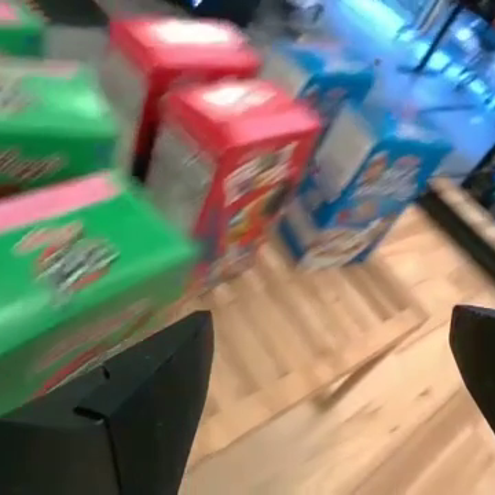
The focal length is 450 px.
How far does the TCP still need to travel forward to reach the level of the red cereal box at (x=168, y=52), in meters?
Roughly 0.132 m
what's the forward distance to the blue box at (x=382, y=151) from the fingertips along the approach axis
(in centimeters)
Roughly 17.4 cm
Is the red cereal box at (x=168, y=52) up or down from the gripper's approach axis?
Up
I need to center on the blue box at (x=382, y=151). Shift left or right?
Right
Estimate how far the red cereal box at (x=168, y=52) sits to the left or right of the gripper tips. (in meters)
0.068 m left
